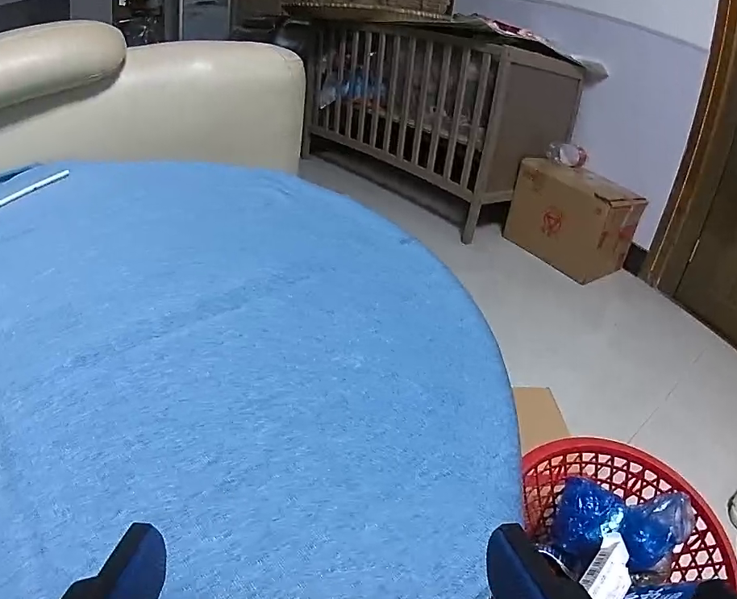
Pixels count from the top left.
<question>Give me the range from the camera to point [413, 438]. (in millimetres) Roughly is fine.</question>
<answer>293 mm</answer>
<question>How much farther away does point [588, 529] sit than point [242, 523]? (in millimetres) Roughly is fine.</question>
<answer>113 mm</answer>
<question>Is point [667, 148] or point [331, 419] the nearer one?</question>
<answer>Point [331, 419]</answer>
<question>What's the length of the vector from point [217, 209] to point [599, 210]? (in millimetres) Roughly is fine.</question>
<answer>1657 mm</answer>
